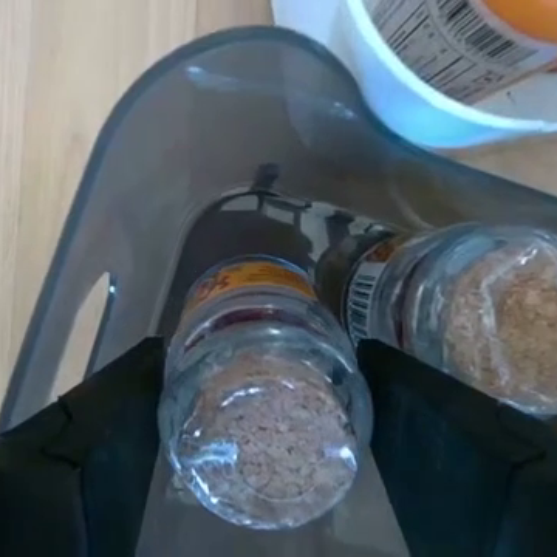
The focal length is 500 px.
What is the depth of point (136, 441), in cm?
8.0
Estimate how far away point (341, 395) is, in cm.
8.2
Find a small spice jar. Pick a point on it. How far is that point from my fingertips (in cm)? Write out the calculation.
Where the fingertips would meet: pixel (266, 361), depth: about 10.9 cm
Small spice jar: pixel (263, 404), depth: about 7.7 cm
Forward = object depth - fingertip depth = 7.7 - 10.9 = -3.2 cm
Right of the fingertips: about -0.4 cm
Down from the fingertips: about 0.1 cm
Total distance = sqrt(forward^2 + right^2 + down^2) = sqrt((-3.2)^2 + (-0.4)^2 + 0.1^2) = 3.2 cm
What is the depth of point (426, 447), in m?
0.077
